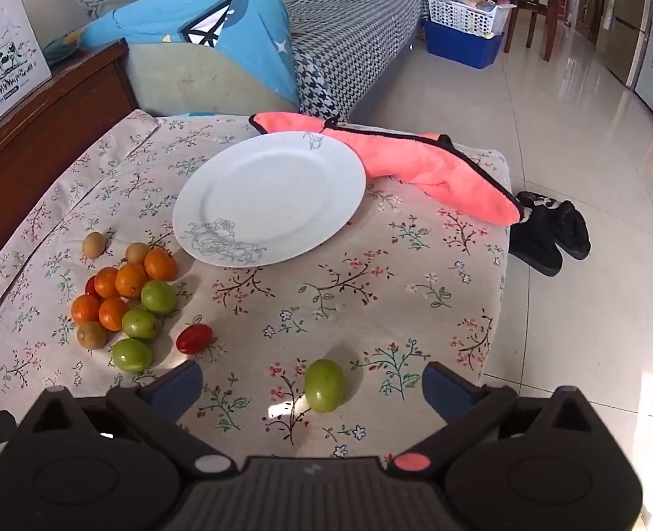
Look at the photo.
Prompt: Camera distance of the sofa at (x=353, y=38)?
Response: About 0.701 m

Prompt: Camera distance of the spot at (x=420, y=337)?
Response: About 0.247 m

Prompt: Camera distance of the spot at (x=341, y=381)?
Response: About 0.213 m

Prompt: Camera distance of the white plate at (x=244, y=161)?
Response: About 0.383 m

Prompt: Camera distance of the pink towel at (x=444, y=174)?
Response: About 0.314 m

Prompt: Camera distance of the spot at (x=440, y=187)?
Response: About 0.327 m

